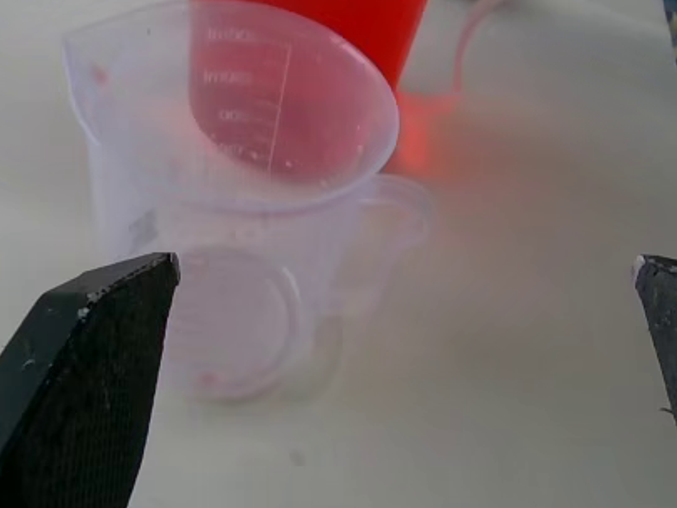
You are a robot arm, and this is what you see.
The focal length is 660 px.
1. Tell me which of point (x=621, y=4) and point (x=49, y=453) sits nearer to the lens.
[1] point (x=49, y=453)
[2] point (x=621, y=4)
1
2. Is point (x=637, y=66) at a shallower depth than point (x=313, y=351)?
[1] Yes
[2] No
2
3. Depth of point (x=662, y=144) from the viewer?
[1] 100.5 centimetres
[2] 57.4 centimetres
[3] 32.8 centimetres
3
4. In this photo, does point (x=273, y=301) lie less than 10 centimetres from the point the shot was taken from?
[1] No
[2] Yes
1
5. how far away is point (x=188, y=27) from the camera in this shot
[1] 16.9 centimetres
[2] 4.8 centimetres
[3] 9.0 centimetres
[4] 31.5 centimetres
1
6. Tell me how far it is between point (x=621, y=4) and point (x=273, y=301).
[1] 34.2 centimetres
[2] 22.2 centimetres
1
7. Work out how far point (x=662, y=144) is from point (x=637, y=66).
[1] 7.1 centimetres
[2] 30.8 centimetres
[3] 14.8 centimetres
1
